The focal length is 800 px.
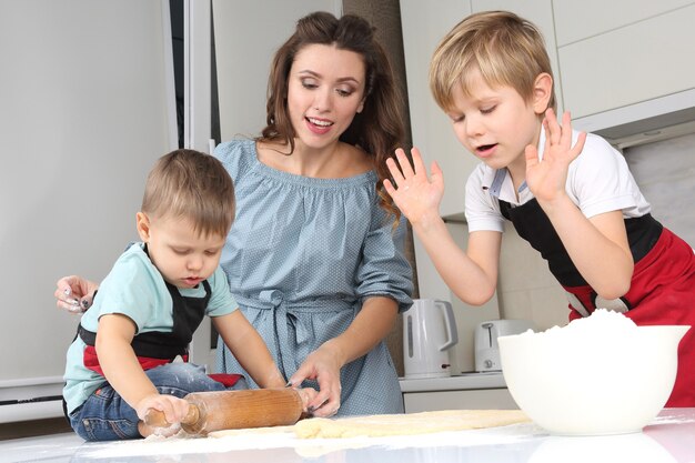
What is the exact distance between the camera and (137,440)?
1009 mm

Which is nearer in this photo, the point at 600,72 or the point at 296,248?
the point at 296,248

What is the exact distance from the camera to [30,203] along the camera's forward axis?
233 centimetres

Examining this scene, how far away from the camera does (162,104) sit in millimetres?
2686

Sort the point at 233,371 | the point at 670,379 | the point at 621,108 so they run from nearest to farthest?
the point at 670,379, the point at 233,371, the point at 621,108

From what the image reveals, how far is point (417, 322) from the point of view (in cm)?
276

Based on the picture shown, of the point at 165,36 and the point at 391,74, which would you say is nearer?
the point at 391,74

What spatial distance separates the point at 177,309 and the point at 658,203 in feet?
6.24

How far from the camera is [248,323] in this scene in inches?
54.0

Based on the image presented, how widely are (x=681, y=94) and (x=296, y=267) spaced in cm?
126

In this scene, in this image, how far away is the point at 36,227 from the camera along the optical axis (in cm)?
233

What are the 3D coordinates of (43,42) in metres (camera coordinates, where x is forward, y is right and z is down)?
(2.39, -0.90, -0.56)

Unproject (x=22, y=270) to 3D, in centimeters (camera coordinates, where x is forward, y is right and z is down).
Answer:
(228, -92, 11)

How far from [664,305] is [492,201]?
321mm

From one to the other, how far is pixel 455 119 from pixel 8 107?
1544 mm

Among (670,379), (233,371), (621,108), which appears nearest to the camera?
(670,379)

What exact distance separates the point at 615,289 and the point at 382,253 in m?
0.67

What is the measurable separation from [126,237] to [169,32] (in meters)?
0.71

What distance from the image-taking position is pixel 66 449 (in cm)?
100

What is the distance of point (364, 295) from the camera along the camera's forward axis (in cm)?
171

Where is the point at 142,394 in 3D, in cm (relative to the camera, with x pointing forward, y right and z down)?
(100, -26, 20)

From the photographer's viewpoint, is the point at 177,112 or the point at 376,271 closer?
the point at 376,271

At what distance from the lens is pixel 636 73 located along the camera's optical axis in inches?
91.8
